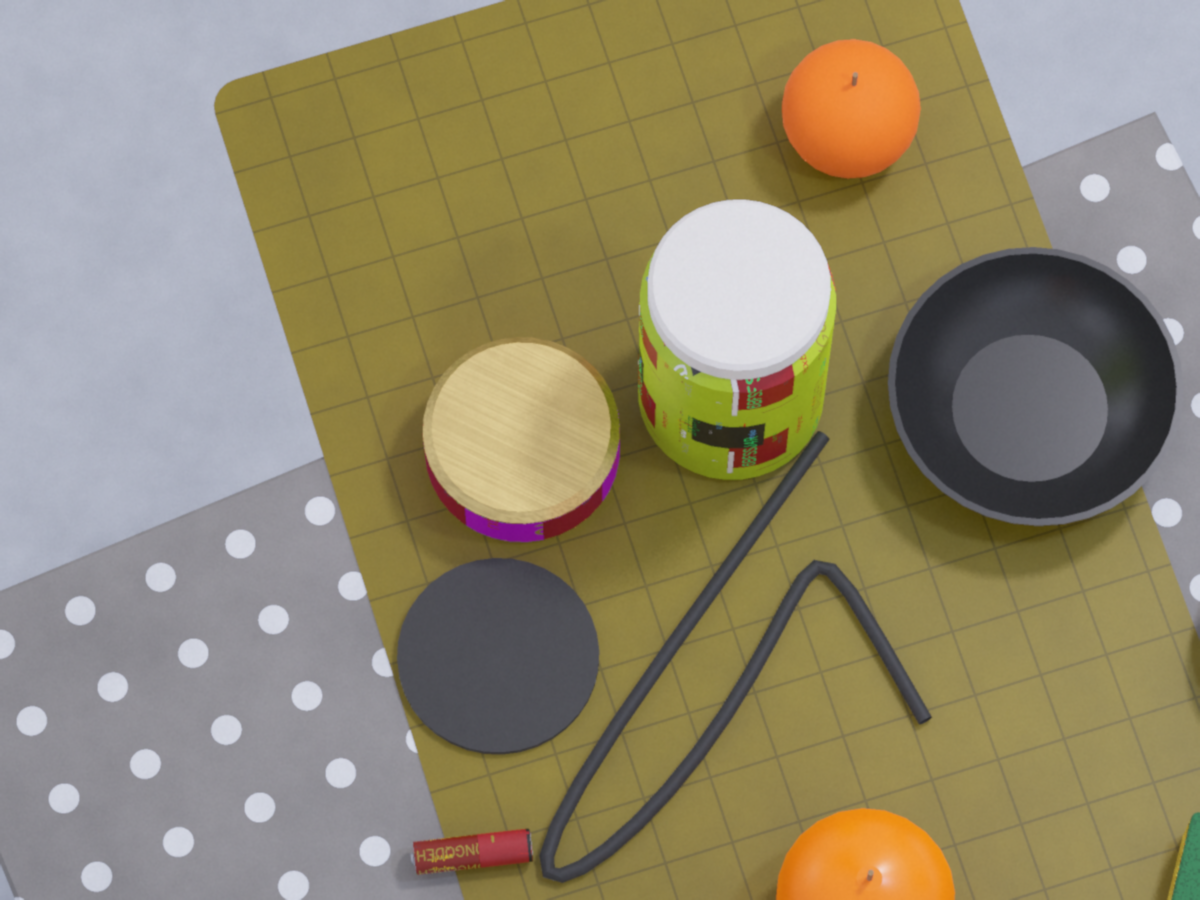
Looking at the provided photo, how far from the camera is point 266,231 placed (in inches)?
83.14

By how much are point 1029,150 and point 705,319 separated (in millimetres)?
930

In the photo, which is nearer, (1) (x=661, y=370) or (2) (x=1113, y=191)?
(1) (x=661, y=370)

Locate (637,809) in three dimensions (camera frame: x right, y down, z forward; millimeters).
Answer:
(16, 153, 2027)

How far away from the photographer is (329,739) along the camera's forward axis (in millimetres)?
2037

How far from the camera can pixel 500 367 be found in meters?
2.054

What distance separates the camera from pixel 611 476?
2055 millimetres

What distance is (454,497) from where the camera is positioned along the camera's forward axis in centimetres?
203.9

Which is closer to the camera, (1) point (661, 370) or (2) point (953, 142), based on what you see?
(1) point (661, 370)

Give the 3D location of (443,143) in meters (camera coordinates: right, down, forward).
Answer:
(-0.070, -0.137, 2.125)

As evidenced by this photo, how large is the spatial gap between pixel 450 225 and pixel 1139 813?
400mm

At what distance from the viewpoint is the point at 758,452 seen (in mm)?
2037

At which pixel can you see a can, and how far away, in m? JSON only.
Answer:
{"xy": [521, 439], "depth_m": 2.043}

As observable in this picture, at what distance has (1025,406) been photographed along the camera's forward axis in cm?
208.1

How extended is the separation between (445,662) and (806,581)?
160mm

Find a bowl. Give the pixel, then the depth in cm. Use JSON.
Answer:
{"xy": [1035, 386], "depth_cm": 208.4}

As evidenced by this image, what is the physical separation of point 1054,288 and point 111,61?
3.081 feet

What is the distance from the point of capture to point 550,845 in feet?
6.610
